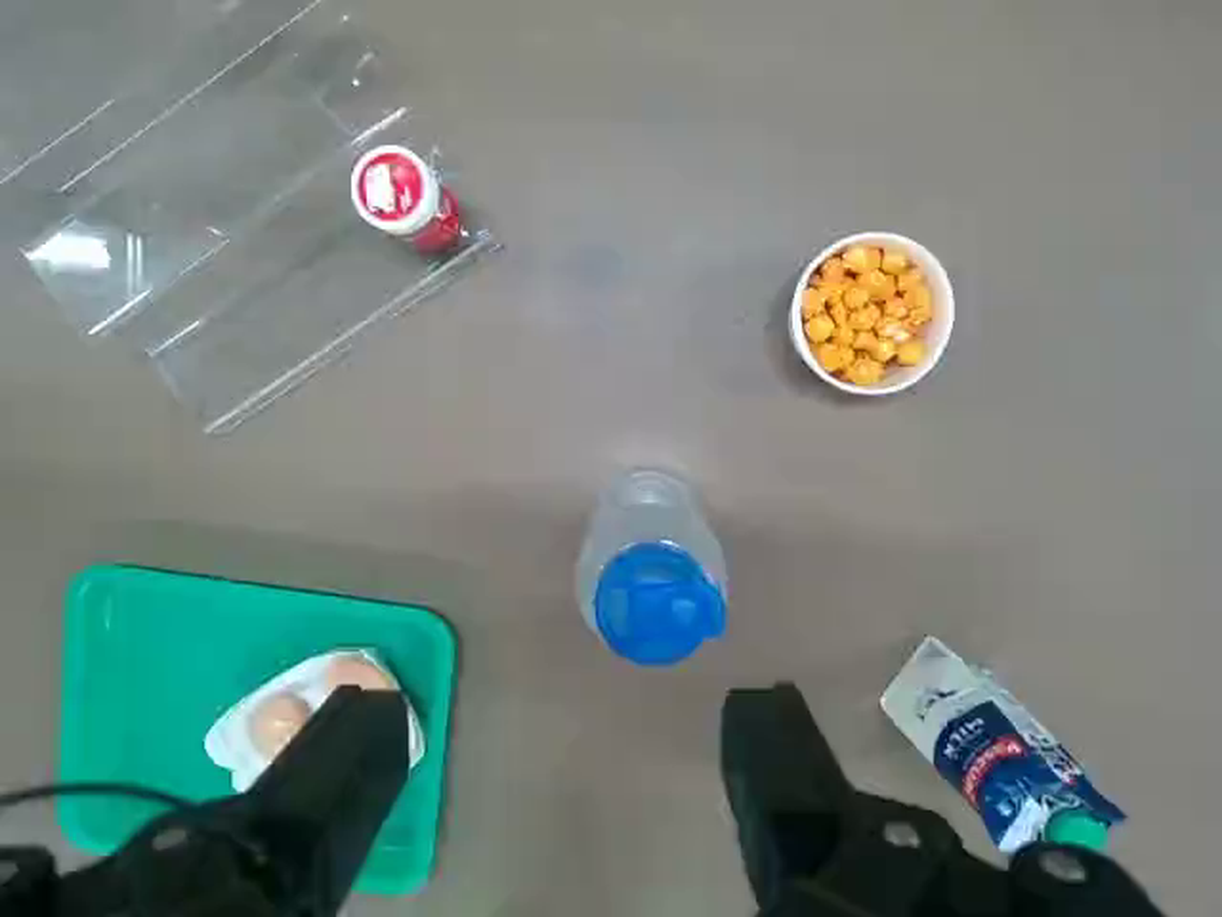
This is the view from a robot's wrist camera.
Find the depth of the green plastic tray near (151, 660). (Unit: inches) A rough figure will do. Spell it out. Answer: twenty-five inches
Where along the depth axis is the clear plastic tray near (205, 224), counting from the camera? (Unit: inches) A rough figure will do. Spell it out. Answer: twenty-four inches
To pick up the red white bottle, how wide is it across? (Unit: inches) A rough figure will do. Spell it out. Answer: two inches
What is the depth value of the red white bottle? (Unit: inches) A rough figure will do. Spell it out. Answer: nineteen inches
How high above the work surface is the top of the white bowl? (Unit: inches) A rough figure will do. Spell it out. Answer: three inches
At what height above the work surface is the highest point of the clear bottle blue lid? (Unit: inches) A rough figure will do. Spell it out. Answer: ten inches
